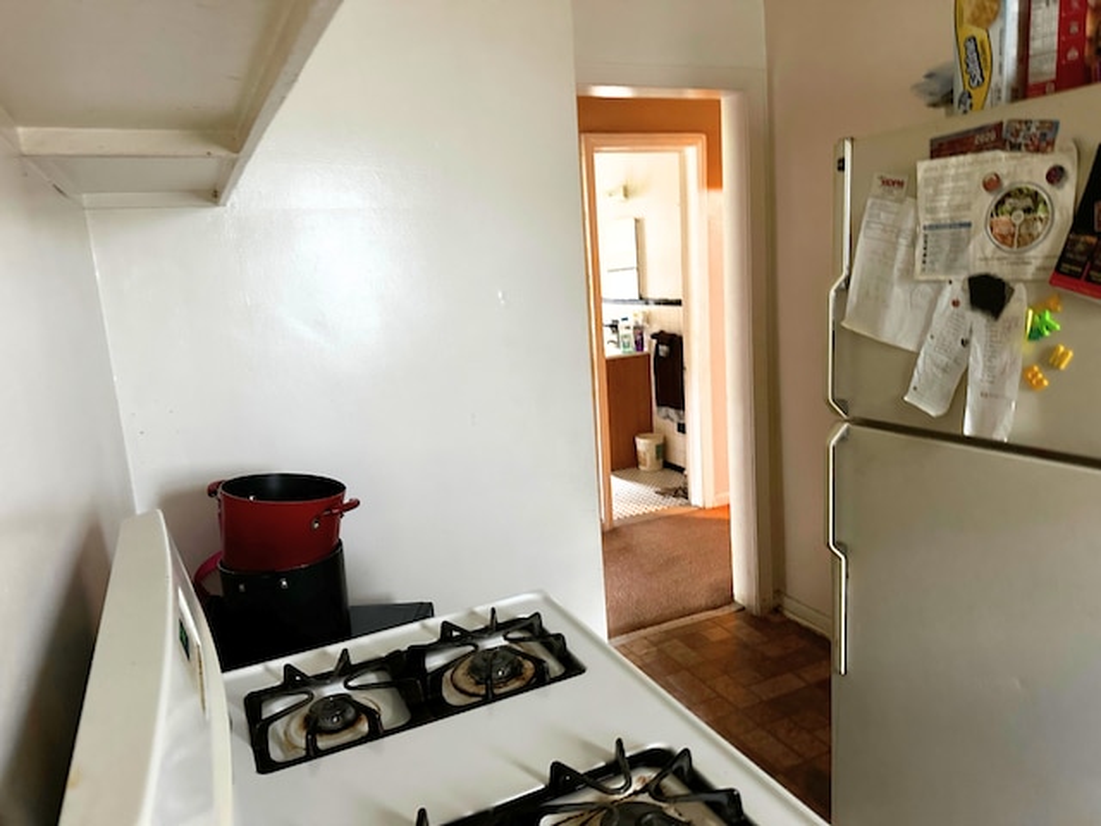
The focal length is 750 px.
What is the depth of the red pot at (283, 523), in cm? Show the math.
Opposite edges: (217, 516), (360, 504)
Actual size ≈ 24.8 cm
Apparent size = √((360 - 217)² + (516 - 504)²) = 144 px
Distance from the camera = focal length · actual size / apparent size = 750 · 24.8 / 144 = 129.2 cm
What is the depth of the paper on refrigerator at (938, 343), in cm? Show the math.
Opposite edges: (965, 284), (920, 410)
Actual size ≈ 24.4 cm
Apparent size = √((965 - 920)² + (410 - 284)²) = 134 px
Distance from the camera = focal length · actual size / apparent size = 750 · 24.4 / 134 = 136.6 cm
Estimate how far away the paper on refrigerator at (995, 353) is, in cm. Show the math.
Opposite edges: (1016, 283), (1004, 442)
Actual size ≈ 27.4 cm
Apparent size = √((1016 - 1004)² + (442 - 283)²) = 159 px
Distance from the camera = focal length · actual size / apparent size = 750 · 27.4 / 159 = 129.2 cm
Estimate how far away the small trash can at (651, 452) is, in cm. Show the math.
Opposite edges: (649, 432), (649, 471)
Actual size ≈ 26.6 cm
Apparent size = 471 - 432 = 39 px
Distance from the camera = focal length · actual size / apparent size = 750 · 26.6 / 39 = 511.5 cm
